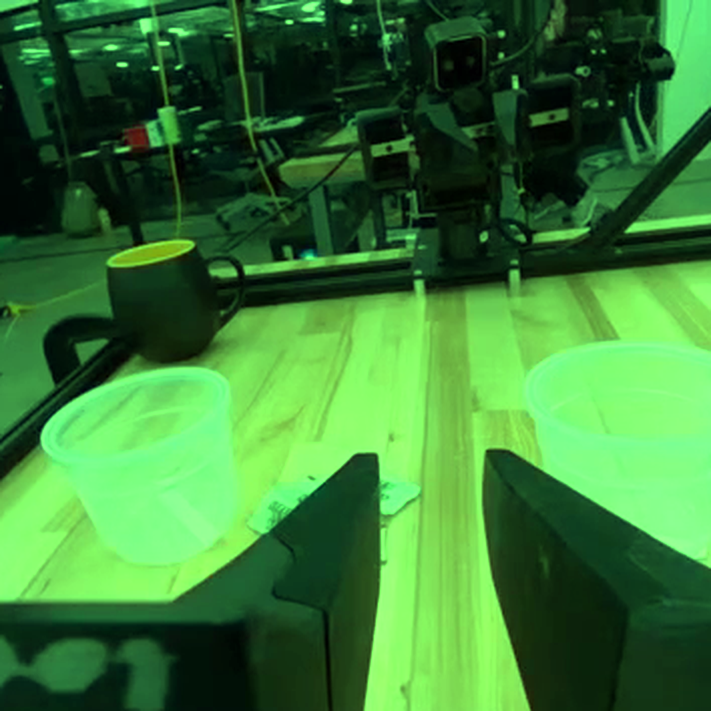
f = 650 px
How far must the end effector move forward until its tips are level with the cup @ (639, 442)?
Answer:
14.6 cm.
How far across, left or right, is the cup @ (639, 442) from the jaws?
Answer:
9.7 cm to the right.
